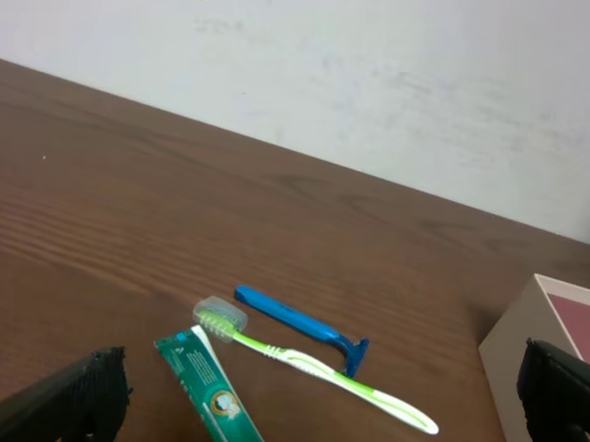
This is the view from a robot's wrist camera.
Prompt: side-to-side offset of the blue razor from fingertips
Response: 0.4 inches to the left

Prompt: side-to-side offset of the green toothpaste tube from fingertips
A. 2.4 inches to the right
B. 2.4 inches to the left
Response: B

Prompt: Does the hand have to go higher or lower in its camera image to point at the green toothpaste tube?
A. up
B. down
Response: B

Prompt: What's the distance to the green toothpaste tube from the camera position?
A. 9.7 inches
B. 6.7 inches
Response: A

Prompt: What distance is the green toothbrush from the robot's fingertips?
A. 13.2 inches
B. 21.0 inches
C. 8.2 inches
Response: C

